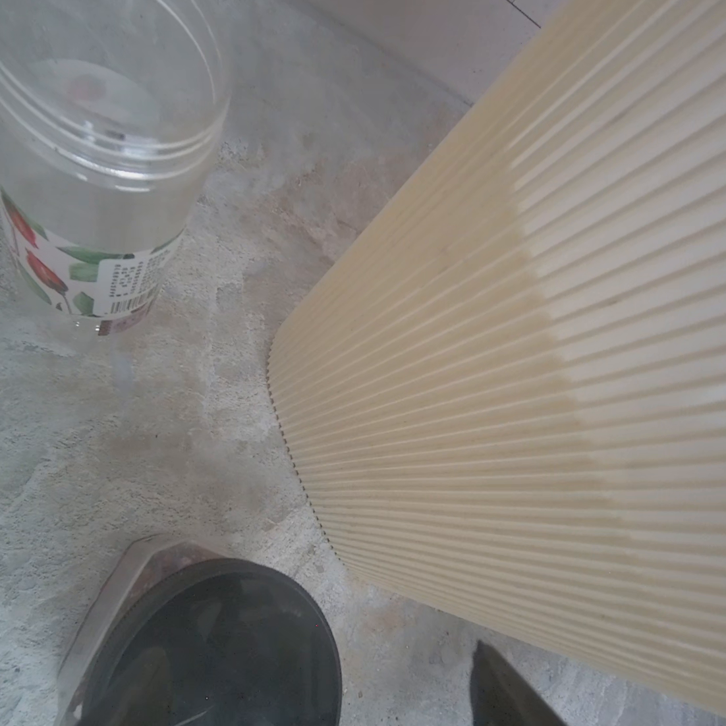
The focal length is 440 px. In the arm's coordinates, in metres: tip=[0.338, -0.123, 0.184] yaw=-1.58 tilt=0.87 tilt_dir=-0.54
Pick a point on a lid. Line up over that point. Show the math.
Lid: at (216, 671)
Where the gripper would land: (231, 615)
Offset right in the picture ≈ -0.004 m
Offset up in the picture ≈ -0.015 m
Picture right, in the arm's axes = (cos(yaw), sin(yaw)) = (cos(-1.58), sin(-1.58)) = (-0.009, -1.000)
Picture up, in the arm's axes = (-sin(yaw), cos(yaw)) = (1.000, -0.009)
Move = offset right × picture right + offset up × picture up = -0.004 × (-0.009, -1.000) + (-0.015) × (1.000, -0.009) = (-0.015, 0.004) m
New position = tip + move = (0.338, -0.123) + (-0.015, 0.004) = (0.323, -0.119) m
Length of the move = √((-0.015)² + 0.004²) = 0.016 m
Lined up already (within 0.02 m)? 0.016 < 0.02, so yes
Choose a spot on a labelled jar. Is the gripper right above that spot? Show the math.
Labelled jar: at (100, 178)
Where the gripper would land: (231, 615)
Offset right in the picture ≈ -0.053 m
Offset up in the picture ≈ 0.110 m
Picture right, in the arm's axes = (cos(yaw), sin(yaw)) = (cos(-1.58), sin(-1.58)) = (-0.009, -1.000)
Picture up, in the arm's axes = (-sin(yaw), cos(yaw)) = (1.000, -0.009)
Move = offset right × picture right + offset up × picture up = -0.053 × (-0.009, -1.000) + 0.110 × (1.000, -0.009) = (0.110, 0.052) m
New position = tip + move = (0.338, -0.123) + (0.110, 0.052) = (0.448, -0.071) m
Length of the move = √(0.110² + 0.052²) = 0.122 m
Lined up (within 0.02 m)? 0.122 ≥ 0.02, so no
